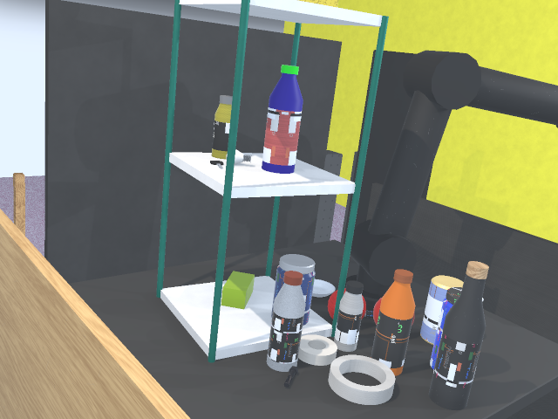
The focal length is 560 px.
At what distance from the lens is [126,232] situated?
1.293 metres

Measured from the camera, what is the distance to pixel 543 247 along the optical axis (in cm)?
127.7

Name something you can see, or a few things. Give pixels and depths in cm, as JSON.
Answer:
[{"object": "bottle", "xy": [460, 342], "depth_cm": 83.9}]

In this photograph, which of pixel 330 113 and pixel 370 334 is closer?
pixel 370 334

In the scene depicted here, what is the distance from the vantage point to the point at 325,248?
152.7 cm

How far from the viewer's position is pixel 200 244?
143.6 cm

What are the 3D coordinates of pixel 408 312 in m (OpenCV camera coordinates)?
(0.211, 0.167, 0.912)

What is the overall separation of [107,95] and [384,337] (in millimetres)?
741

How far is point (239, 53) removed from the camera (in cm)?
78.3

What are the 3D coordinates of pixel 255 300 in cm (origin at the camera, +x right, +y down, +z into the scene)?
(-4.6, 18.3, 112.2)

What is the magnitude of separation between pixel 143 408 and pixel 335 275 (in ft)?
2.784

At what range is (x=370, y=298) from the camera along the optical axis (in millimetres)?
1155

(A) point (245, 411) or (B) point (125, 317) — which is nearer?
(A) point (245, 411)

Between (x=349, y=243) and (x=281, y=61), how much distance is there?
62.6cm

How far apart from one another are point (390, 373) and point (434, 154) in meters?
0.453

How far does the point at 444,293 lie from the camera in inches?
40.63

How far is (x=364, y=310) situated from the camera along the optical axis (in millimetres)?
1081

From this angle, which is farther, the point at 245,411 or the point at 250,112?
the point at 250,112
